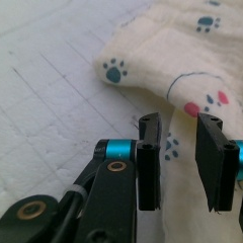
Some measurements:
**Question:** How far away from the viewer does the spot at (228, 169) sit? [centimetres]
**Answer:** I'd say 7.1 centimetres.

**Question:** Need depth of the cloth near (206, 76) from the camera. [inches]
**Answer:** The cloth near (206, 76) sits about 5.4 inches away.

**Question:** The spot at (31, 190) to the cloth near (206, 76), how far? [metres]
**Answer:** Best guess: 0.118 metres.

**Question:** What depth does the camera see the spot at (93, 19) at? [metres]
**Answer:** Roughly 0.176 metres from the viewpoint.

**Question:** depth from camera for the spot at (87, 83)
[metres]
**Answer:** That's 0.147 metres.

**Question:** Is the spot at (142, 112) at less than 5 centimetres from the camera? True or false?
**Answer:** False.

